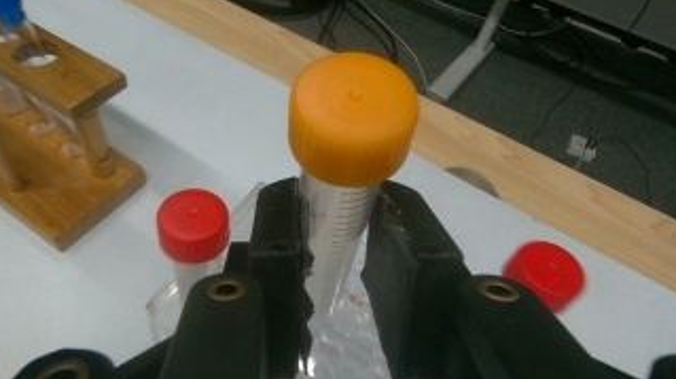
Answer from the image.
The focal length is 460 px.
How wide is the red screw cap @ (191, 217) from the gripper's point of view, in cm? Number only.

2.0

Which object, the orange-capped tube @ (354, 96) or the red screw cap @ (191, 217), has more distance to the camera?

red screw cap

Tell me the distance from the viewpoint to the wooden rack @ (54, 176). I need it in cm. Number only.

27.5

